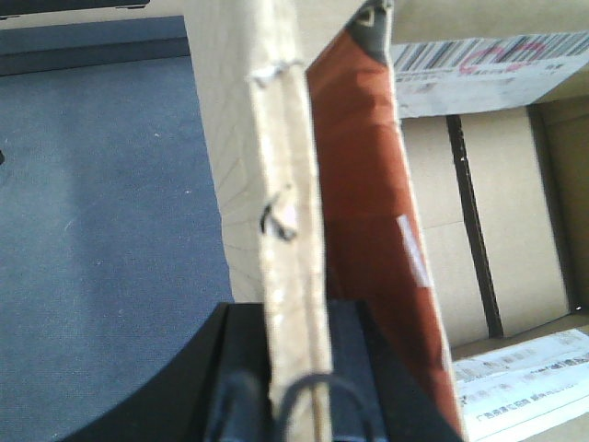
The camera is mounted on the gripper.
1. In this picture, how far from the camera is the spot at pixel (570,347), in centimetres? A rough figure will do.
About 24cm from the camera.
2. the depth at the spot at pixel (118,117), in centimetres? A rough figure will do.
65cm, roughly.
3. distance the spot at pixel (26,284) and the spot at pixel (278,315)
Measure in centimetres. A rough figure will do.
It comes to 51cm.
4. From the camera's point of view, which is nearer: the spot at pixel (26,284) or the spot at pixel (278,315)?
Should be the spot at pixel (278,315).
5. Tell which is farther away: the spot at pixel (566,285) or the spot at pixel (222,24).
Looks like the spot at pixel (566,285).
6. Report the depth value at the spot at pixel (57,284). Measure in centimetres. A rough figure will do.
Somewhere near 51cm.
